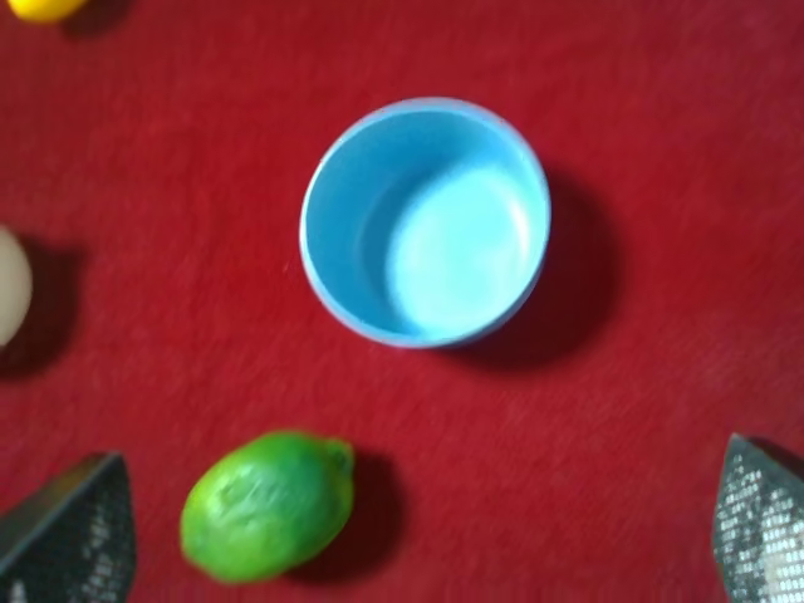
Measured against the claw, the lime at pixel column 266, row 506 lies left.
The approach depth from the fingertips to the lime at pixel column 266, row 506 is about 17 cm.
